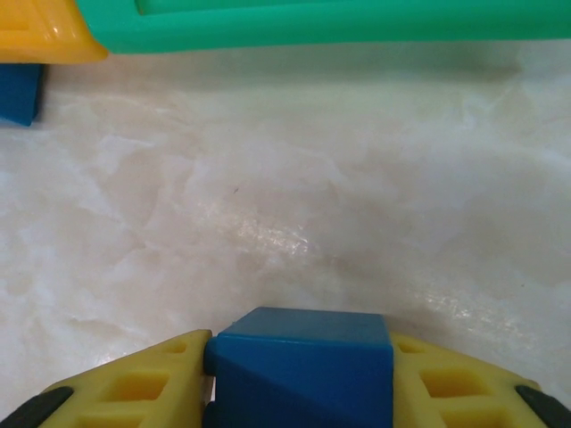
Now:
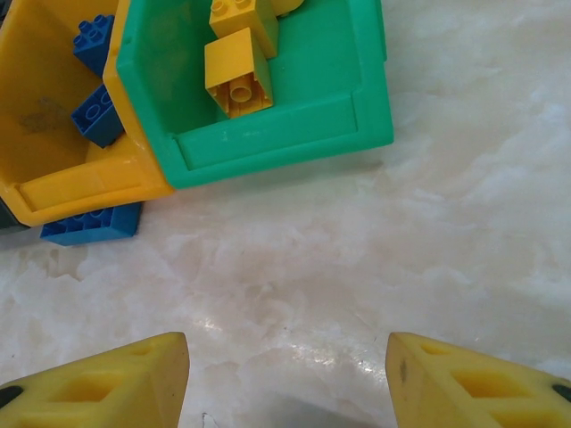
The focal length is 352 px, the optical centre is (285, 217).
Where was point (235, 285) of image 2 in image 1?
[220, 247]
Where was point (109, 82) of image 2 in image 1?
out of view
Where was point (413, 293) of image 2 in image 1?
[531, 317]
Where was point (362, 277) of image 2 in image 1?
[447, 274]
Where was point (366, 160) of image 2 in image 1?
[488, 56]
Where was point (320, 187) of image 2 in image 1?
[392, 95]
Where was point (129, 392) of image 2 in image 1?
on the gripper
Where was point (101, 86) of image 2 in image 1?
out of view
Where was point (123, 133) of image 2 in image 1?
out of view
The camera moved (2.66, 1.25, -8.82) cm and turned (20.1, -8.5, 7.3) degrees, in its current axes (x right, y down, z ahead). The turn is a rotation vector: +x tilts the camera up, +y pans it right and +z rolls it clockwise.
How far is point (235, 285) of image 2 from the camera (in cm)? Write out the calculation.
Same point in image 1: (220, 247)
Lens distortion: small
Without the rotation = (220, 247) rotated by (-20.1, 8.5, -7.3) degrees = (283, 385)
Shift in y = 385 - 285 = 100 px
Pixels from centre = 385 - 217 = 168 px
Depth = (focal length * move down - pixels from centre * move ahead) / shift = (352 * 1.25 - 168 * (-8.82)) / 100 = (440 - (-1481.76)) / 100 = 1921.76 / 100 = 19.2 cm
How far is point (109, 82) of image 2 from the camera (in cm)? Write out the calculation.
Same point in image 1: out of view, so can't triangulate
Depth ~ 17.2 cm
